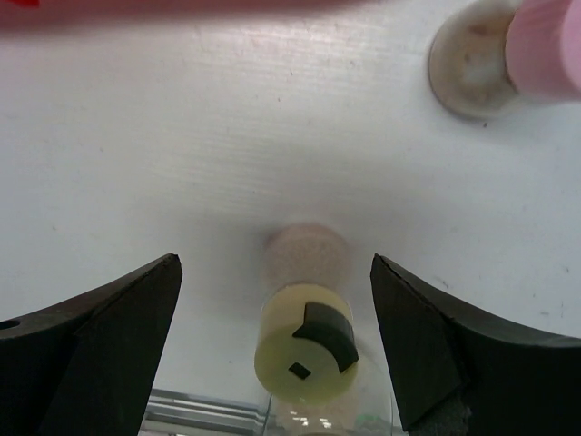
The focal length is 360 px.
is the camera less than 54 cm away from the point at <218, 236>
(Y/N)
Y.
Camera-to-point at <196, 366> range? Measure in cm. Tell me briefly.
Its depth is about 29.0 cm.
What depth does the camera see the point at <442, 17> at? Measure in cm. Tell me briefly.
I'd say 20.3 cm.
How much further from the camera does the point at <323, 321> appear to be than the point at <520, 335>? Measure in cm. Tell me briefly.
Approximately 8.6 cm.
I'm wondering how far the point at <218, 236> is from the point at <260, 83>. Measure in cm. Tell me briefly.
The distance is about 10.7 cm.
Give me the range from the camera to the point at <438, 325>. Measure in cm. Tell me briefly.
Roughly 8.1 cm from the viewpoint.
